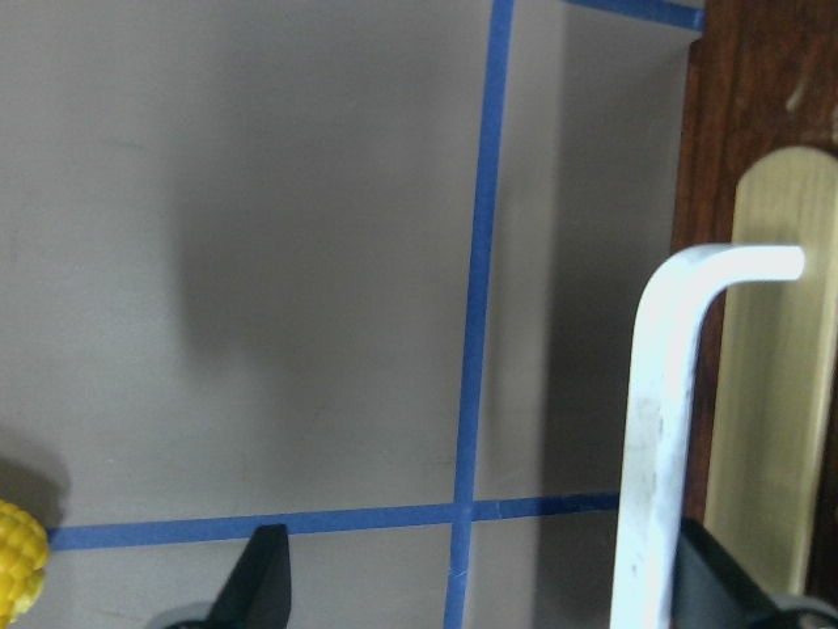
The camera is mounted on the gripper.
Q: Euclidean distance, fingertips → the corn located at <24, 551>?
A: 0.156m
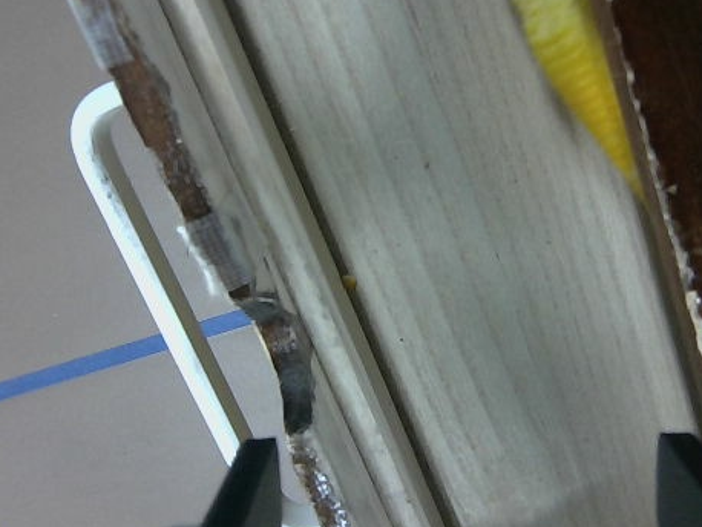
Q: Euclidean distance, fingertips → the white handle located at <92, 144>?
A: 0.138m
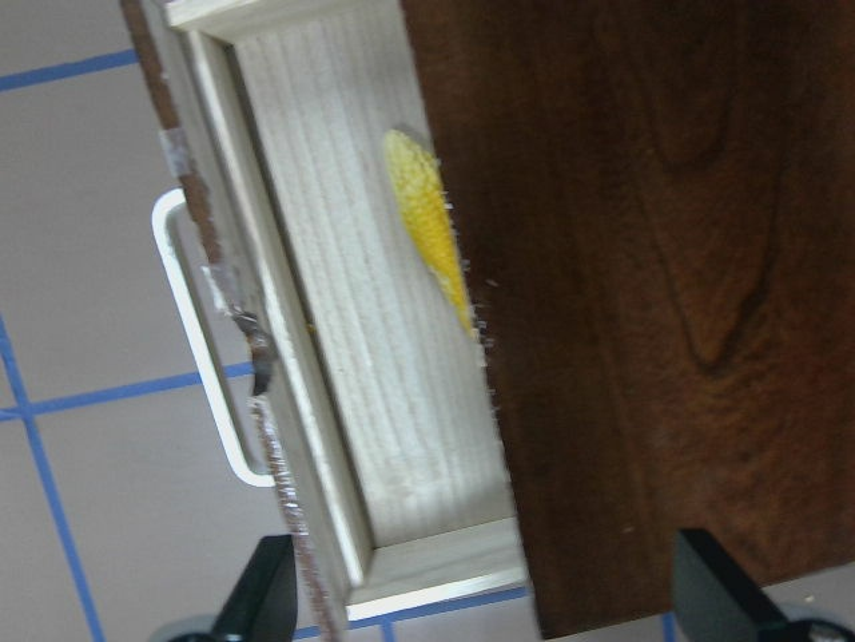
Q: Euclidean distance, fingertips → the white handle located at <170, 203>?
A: 0.242m
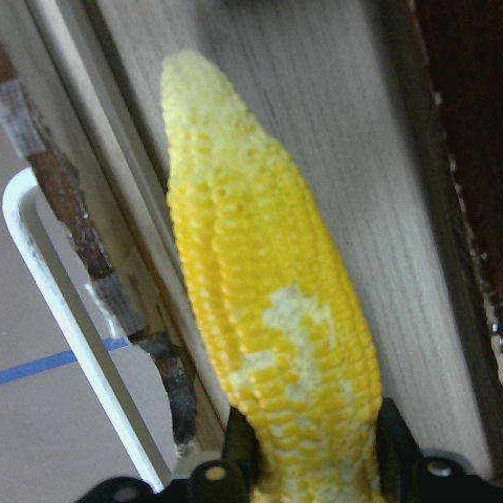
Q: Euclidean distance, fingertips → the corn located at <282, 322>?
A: 0.047m
